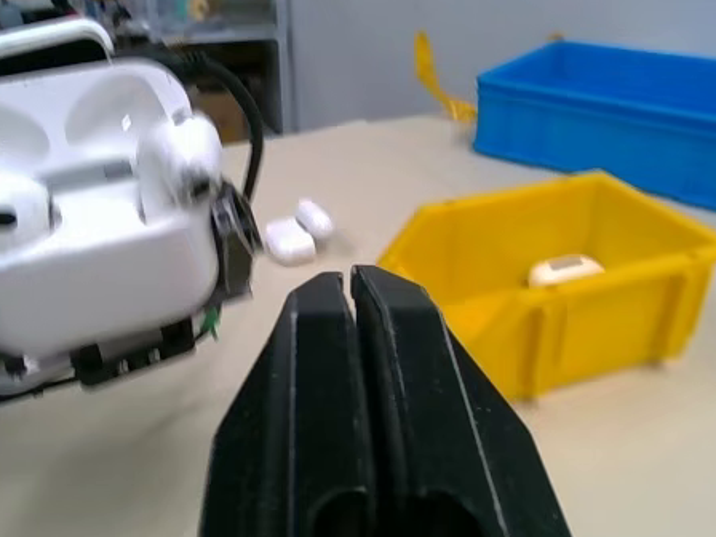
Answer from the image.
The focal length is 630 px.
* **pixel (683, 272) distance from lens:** 36 centimetres
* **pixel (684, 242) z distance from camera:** 40 centimetres
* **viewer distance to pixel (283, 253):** 50 centimetres
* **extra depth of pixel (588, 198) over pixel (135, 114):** 32 centimetres
